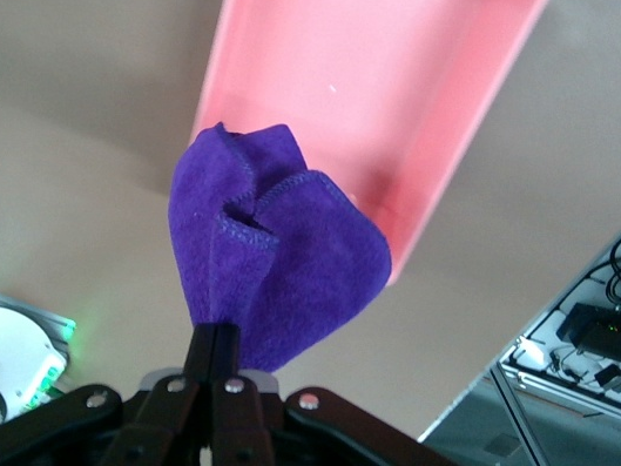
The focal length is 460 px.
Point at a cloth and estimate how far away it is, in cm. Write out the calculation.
Location: (282, 259)
Opposite edges: (181, 158), (333, 329)
Size in the image = sqrt((333 - 181)**2 + (329 - 158)**2) = 229 px
Physical size ~ 9.5 cm
Distance from the camera = focal length * physical size / size in the image = 460 * 9.5 / 229 = 19.1 cm
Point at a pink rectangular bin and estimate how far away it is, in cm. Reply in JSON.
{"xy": [376, 26], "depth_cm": 46.3}
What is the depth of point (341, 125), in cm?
51.1
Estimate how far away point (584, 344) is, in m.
1.340
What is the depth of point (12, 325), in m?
0.656
